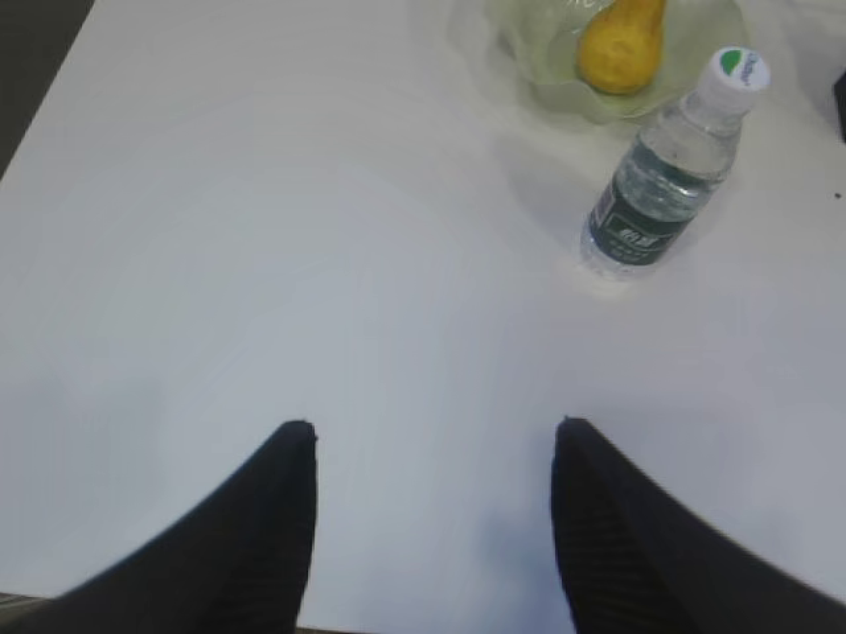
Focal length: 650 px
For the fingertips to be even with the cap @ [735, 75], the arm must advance 9 inches.
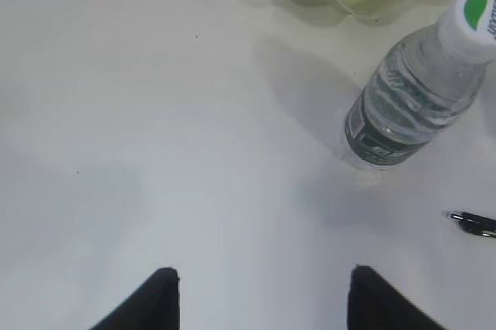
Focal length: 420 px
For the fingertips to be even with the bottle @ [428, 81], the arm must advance 5 inches.
